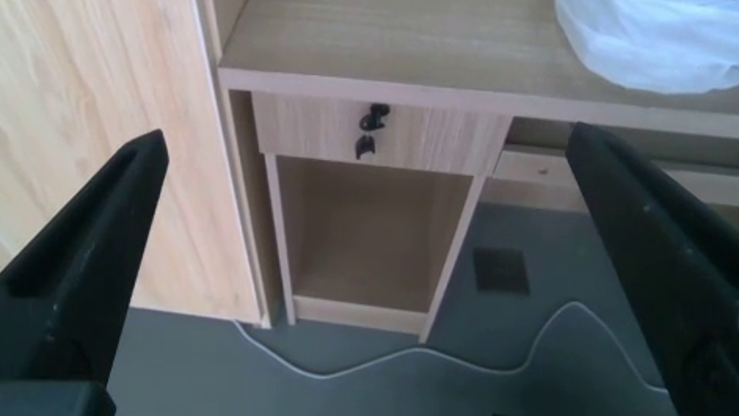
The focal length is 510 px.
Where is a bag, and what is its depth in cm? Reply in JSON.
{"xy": [667, 30], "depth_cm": 44.0}
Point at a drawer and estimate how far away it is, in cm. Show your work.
Position in the image: (436, 140)
Edge pixels: (257, 123), (491, 145)
Size in pixels = √((491 - 257)² + (145 - 123)²) = 235 px
Actual size ≈ 25.6 cm
Distance from the camera = focal length · actual size / size in pixels = 510 · 25.6 / 235 = 55.6 cm
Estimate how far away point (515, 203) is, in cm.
114.0
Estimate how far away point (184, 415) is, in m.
0.901
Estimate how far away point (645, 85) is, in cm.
47.2
